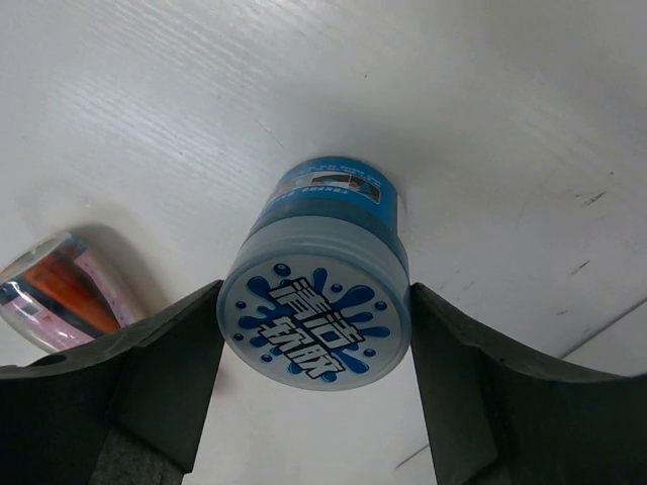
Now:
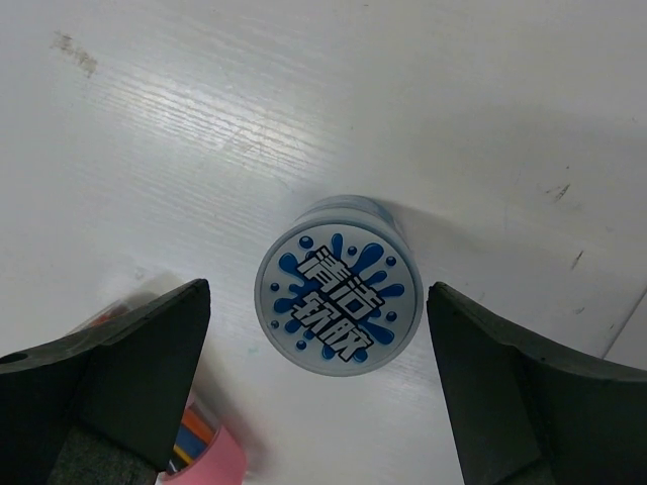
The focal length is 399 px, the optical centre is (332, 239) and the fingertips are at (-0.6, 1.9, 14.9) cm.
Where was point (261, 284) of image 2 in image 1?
[224, 300]
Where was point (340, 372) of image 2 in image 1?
[305, 385]
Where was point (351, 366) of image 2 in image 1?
[318, 383]
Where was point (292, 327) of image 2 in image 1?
[258, 343]
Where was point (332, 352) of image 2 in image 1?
[299, 369]
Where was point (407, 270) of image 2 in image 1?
[397, 314]
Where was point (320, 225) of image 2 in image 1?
[302, 254]
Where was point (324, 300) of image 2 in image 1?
[297, 326]
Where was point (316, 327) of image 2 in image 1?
[285, 347]
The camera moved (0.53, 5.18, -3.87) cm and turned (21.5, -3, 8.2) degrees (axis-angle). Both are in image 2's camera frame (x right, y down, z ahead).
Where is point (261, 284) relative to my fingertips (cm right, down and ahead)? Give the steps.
Same point in image 1: (224, 300)
Lens distortion: small
Corrected for the turn = (224, 300) rotated by (-21.5, 3, -8.2) degrees = (255, 485)
Shift in y = 485 - 284 = 201 px
Pixels from centre = 485 - 239 = 246 px
Depth = (focal length * move down - pixels from centre * move ahead) / shift = (399 * 5.18 - 246 * (-3.87)) / 201 = (2066.82 - (-952.02)) / 201 = 3018.84 / 201 = 15.0 cm
Right of the camera = (x - centre x) * depth / focal length = (261 - 332) * 15.0 / 399 = -2.7 cm
Down from the camera = (y - centre y) * depth / focal length = (284 - 239) * 15.0 / 399 = 1.7 cm
Offset = (right, down, depth) - fingertips = (-2.7, 1.7, 15.0) - (-0.6, 1.9, 14.9) = (-2.1, -0.2, 0.1) cm
Would the fingertips close on that exact spot? maybe
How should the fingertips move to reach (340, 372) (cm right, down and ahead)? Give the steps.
Same point in image 1: (305, 385)
Lens distortion: small
Corrected for the turn = (305, 385) rotated by (-21.5, 3, -8.2) degrees = (361, 594)
Shift in y = 594 - 372 = 222 px
Pixels from centre = 594 - 239 = 355 px
Depth = (focal length * move down - pixels from centre * move ahead) / shift = (399 * 5.18 - 355 * (-3.87)) / 222 = (2066.82 - (-1373.85)) / 222 = 3440.67 / 222 = 15.5 cm
Right of the camera = (x - centre x) * depth / focal length = (340 - 332) * 15.5 / 399 = 0.3 cm
Down from the camera = (y - centre y) * depth / focal length = (372 - 239) * 15.5 / 399 = 5.2 cm
Offset = (right, down, depth) - fingertips = (0.3, 5.2, 15.5) - (-0.6, 1.9, 14.9) = (0.9, 3.3, 0.6) cm
Would the fingertips close on that exact spot? no
